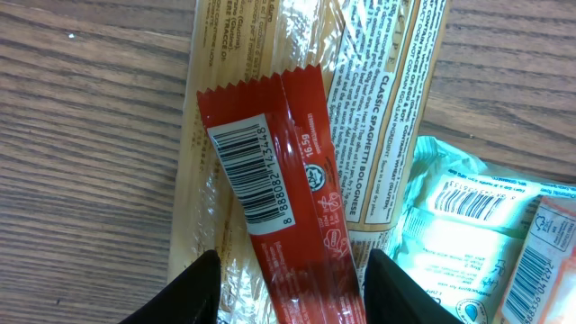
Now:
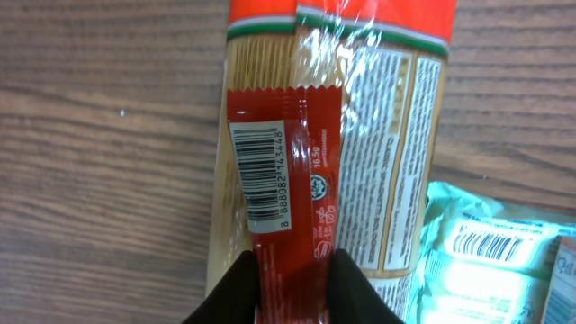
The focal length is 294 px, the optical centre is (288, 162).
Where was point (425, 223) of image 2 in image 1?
[409, 179]
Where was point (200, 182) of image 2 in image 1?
[166, 124]
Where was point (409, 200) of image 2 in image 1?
[397, 149]
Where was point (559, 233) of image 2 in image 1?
[540, 192]
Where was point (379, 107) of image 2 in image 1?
[376, 39]
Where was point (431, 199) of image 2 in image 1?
[416, 156]
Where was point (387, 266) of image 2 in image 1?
[368, 220]
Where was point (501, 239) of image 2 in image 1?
[484, 197]
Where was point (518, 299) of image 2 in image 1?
[492, 257]
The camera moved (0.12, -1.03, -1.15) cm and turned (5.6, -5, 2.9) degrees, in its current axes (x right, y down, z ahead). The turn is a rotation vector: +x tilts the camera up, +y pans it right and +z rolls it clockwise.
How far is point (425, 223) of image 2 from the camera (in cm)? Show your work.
In image 1: (409, 179)
Lens distortion: small
Corrected for the turn = (409, 179) rotated by (-5.6, 5, -2.9) degrees = (443, 202)
Shift in y = 202 - 223 = -21 px
Pixels from centre = 202 - 162 = 40 px
Depth = (focal length · move down - pixels from centre · move ahead) / shift = (294 · (-1.03) - 40 · (-1.15)) / (-21) = (-302.82 - (-46)) / (-21) = -256.82 / (-21) = 12.2 cm
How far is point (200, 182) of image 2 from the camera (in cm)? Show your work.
In image 1: (166, 124)
Lens distortion: small
Corrected for the turn = (166, 124) rotated by (-5.6, 5, -2.9) degrees = (195, 159)
Shift in y = 159 - 182 = -23 px
Pixels from centre = 159 - 162 = -3 px
Depth = (focal length · move down - pixels from centre · move ahead) / shift = (294 · (-1.03) - (-3) · (-1.15)) / (-23) = (-302.82 - 3.45) / (-23) = -306.27 / (-23) = 13.3 cm
